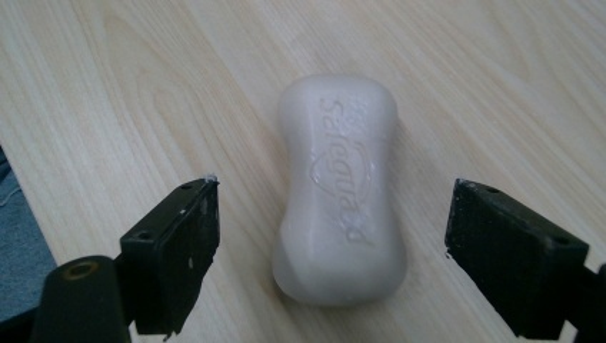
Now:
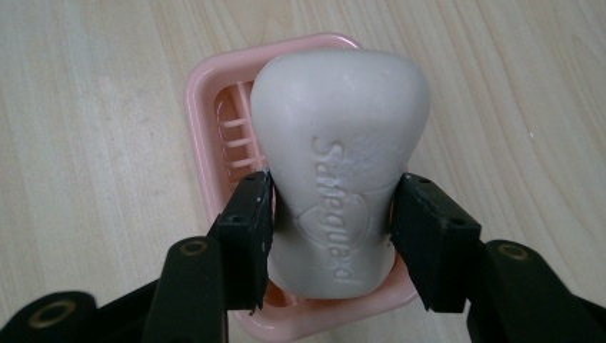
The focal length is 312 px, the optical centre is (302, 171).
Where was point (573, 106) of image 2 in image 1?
out of view
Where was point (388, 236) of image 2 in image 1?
on the gripper
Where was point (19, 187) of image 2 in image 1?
out of view
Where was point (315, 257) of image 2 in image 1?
moved
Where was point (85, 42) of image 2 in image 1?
out of view
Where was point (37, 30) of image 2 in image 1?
out of view
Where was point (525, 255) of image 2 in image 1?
on the gripper
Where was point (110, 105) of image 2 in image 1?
out of view
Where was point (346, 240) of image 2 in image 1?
moved
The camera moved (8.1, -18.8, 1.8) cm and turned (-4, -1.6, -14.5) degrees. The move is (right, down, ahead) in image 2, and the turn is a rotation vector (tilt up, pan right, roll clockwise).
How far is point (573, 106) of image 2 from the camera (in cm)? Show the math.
Match in image 1: out of view, so can't triangulate
Depth ≈ 17.9 cm
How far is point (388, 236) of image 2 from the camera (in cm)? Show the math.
Match in image 1: it moves with the camera, so can't triangulate
Depth ≈ 9.6 cm
